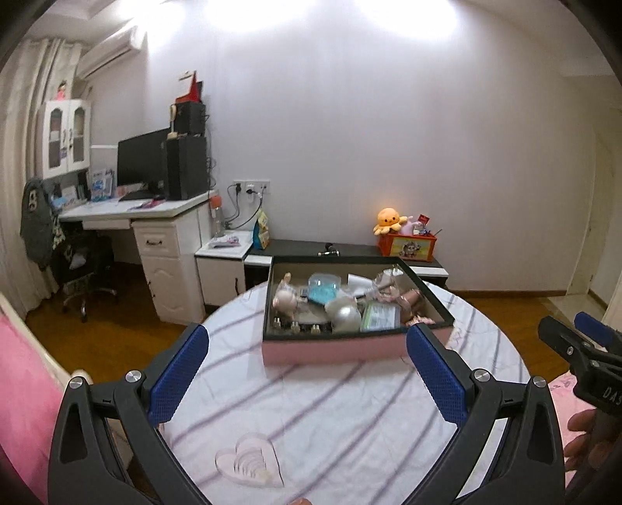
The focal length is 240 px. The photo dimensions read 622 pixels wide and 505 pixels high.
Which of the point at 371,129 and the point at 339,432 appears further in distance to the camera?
the point at 371,129

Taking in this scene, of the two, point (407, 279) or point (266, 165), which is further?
point (266, 165)

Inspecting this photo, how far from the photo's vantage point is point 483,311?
59.10 inches

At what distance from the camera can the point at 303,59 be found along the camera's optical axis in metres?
1.131

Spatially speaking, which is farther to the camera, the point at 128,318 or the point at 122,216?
the point at 128,318

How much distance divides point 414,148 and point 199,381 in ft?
5.195

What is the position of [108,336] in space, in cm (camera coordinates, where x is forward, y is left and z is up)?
(108.7, 126.6, -52.0)

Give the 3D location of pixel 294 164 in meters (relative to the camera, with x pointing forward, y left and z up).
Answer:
(1.414, 0.068, 0.562)

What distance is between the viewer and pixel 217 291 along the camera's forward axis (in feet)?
4.487

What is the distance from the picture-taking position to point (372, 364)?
0.994 feet

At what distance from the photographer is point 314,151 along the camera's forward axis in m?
1.373

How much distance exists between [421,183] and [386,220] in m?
0.392

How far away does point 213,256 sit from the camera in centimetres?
126.8

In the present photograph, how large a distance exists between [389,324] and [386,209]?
115.5 cm

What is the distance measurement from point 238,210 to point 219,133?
53.9 centimetres

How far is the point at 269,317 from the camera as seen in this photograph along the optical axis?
1.113 ft

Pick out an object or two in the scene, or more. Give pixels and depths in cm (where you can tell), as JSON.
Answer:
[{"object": "teal case", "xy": [323, 289], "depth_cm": 40.8}, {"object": "silver ball", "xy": [344, 315], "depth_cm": 33.9}, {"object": "round table", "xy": [319, 420], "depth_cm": 22.2}, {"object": "office chair", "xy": [88, 266]}, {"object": "white desk", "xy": [156, 218], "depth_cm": 104.0}, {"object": "pink box", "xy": [331, 350], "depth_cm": 29.1}]

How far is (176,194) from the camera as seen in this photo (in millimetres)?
1186
